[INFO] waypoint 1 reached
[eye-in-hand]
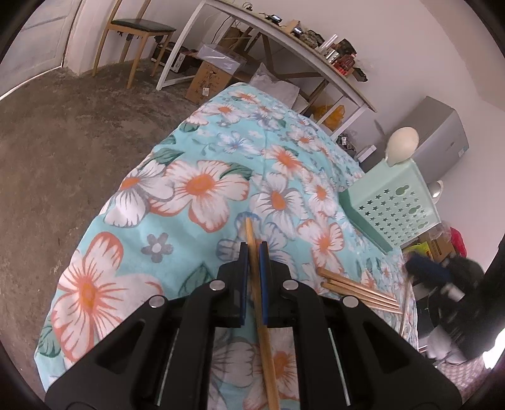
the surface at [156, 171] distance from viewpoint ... 0.130 m
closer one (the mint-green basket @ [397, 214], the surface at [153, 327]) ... the surface at [153, 327]
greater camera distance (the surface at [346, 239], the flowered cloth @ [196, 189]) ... the surface at [346, 239]
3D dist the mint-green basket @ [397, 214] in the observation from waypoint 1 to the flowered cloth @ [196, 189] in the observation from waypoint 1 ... 0.303 m
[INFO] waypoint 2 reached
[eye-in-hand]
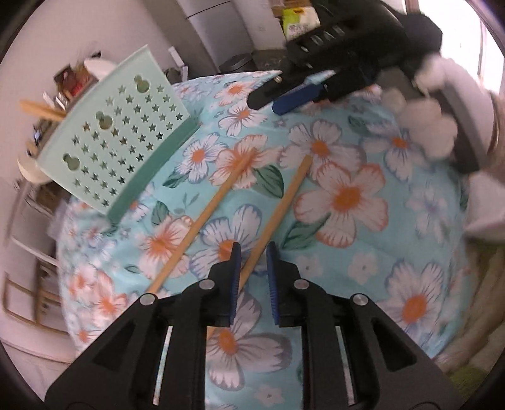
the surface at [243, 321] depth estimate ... 0.106 m
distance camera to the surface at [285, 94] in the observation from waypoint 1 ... 1.320 m
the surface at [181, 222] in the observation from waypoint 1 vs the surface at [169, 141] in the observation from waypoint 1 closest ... the surface at [181, 222] in the observation from waypoint 1
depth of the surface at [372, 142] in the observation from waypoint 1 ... 2.029 m
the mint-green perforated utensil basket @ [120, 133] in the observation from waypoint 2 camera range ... 0.179 m
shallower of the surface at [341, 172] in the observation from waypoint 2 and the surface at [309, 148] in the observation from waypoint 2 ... the surface at [341, 172] in the observation from waypoint 2
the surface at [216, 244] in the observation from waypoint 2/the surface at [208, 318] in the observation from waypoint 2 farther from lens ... the surface at [216, 244] in the observation from waypoint 2
